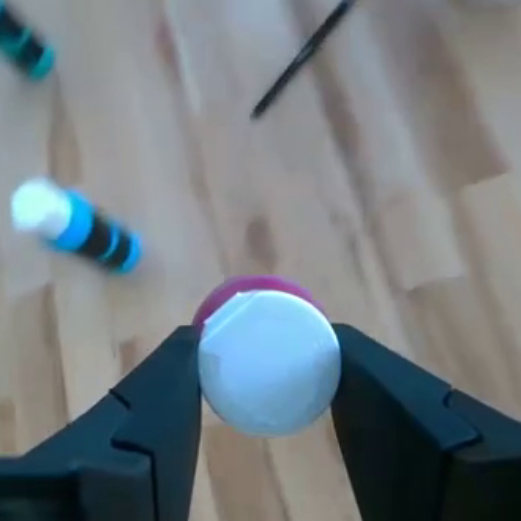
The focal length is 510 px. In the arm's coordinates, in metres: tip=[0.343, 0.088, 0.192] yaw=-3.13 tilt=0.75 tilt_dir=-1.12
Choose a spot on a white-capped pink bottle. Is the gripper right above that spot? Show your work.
White-capped pink bottle: pixel (269, 359)
Going straight down, the gripper lands at: (270, 341)
Offset right in the image ≈ 0.003 m
Offset up in the image ≈ -0.005 m
Image right, in the arm's axes = (cos(yaw), sin(yaw)) = (cos(-3.13), sin(-3.13)) = (-1.000, -0.012)
Image up, in the arm's axes = (-sin(yaw), cos(yaw)) = (0.012, -1.000)
Move = offset right × image right + offset up × image up = 0.003 × (-1.000, -0.012) + (-0.005) × (0.012, -1.000) = (-0.003, 0.005) m
Target = tip + move = (0.343, 0.088) + (-0.003, 0.005) = (0.340, 0.093) m
Distance to move = √((-0.003)² + 0.005²) = 0.006 m
Lined up (within 0.02 m)? 0.006 < 0.02, so yes
